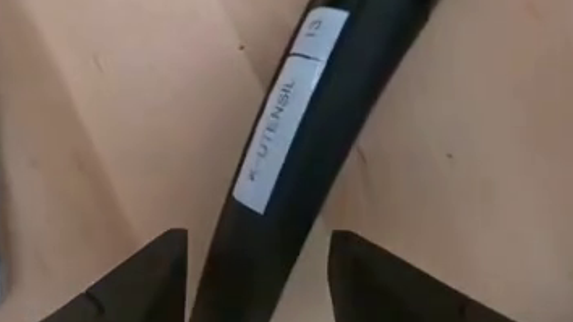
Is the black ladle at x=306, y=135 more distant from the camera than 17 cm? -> no
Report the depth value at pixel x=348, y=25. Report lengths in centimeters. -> 9.4 cm
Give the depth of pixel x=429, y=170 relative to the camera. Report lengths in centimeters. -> 13.0 cm
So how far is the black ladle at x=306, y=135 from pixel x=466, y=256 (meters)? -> 0.061 m
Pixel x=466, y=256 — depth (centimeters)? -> 13.3 cm
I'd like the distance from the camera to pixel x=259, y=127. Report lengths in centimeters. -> 9.9 cm
